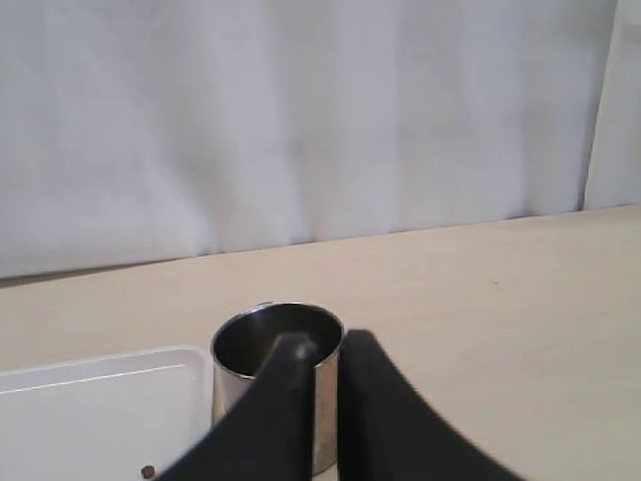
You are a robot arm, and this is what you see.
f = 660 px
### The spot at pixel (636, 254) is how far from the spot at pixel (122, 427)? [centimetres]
about 48.6 cm

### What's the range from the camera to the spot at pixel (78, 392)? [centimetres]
about 50.8 cm

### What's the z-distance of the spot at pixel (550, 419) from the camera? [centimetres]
about 43.9 cm

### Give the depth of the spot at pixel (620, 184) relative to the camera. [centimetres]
about 73.7 cm

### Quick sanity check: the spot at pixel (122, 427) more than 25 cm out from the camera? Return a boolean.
true

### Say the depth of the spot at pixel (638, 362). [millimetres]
about 489 mm

